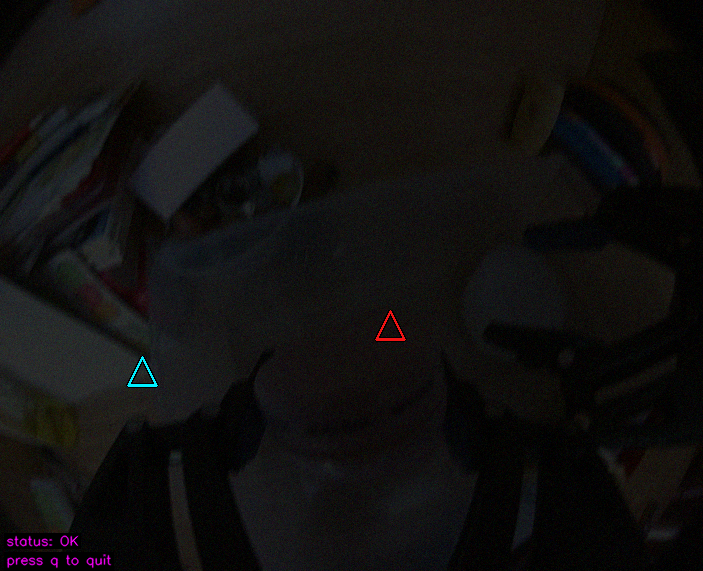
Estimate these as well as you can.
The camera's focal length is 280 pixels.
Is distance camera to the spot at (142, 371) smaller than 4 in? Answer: No
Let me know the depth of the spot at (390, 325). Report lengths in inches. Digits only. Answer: 4
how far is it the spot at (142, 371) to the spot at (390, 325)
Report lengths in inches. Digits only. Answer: 7
